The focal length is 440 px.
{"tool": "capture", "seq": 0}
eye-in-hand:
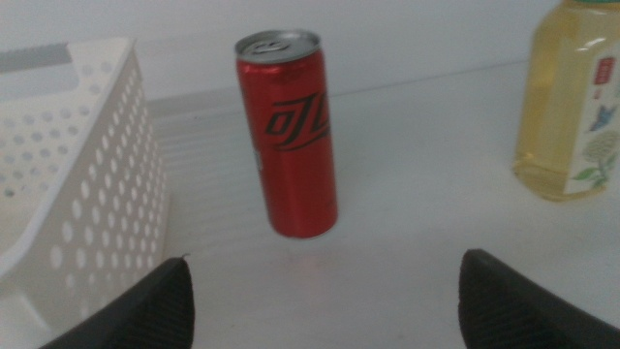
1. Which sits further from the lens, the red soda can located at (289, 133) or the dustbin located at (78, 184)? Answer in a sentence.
In this photo, of the dustbin located at (78, 184) and the red soda can located at (289, 133), the more distant one is the red soda can.
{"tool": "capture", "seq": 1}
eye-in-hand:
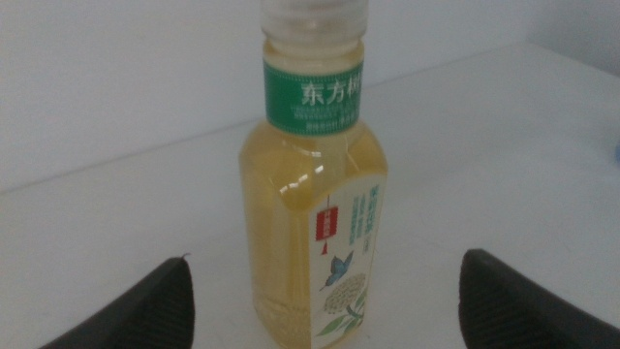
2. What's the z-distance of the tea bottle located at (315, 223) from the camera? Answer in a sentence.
The distance between the lens and the tea bottle located at (315, 223) is 18.9 centimeters.
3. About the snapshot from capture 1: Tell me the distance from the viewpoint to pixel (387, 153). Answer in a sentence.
From where the picture was taken, pixel (387, 153) is about 41.0 centimeters away.
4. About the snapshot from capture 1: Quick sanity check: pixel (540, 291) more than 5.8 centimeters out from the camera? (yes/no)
yes
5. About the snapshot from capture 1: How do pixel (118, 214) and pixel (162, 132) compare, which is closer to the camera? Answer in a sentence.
Of pixel (118, 214) and pixel (162, 132), the one in front from the camera's view is pixel (118, 214).
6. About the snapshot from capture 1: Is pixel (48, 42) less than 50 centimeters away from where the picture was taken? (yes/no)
yes
